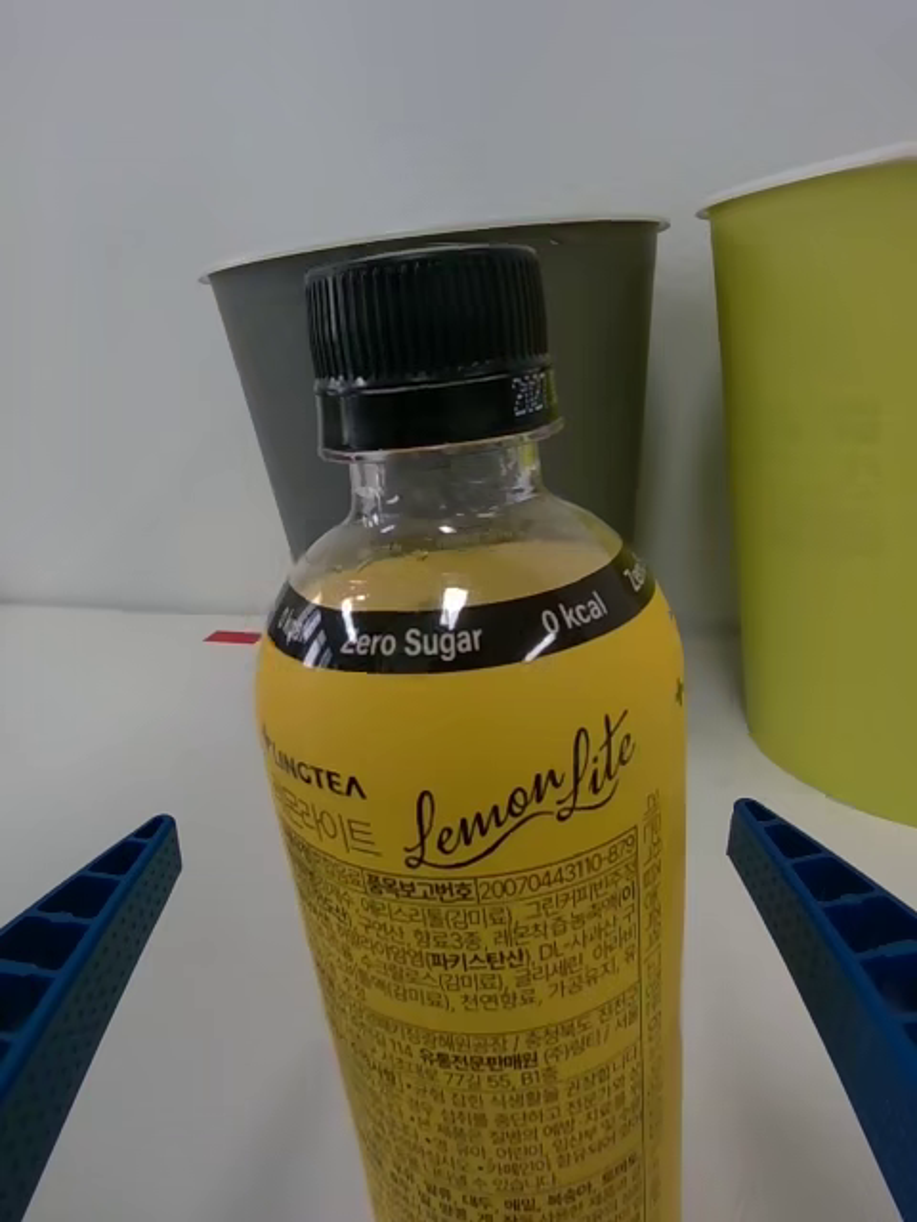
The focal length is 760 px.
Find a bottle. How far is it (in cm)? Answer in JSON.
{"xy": [472, 736], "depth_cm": 8.4}
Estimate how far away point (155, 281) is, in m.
0.495
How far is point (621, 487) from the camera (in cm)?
33.1
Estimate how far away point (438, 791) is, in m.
0.085
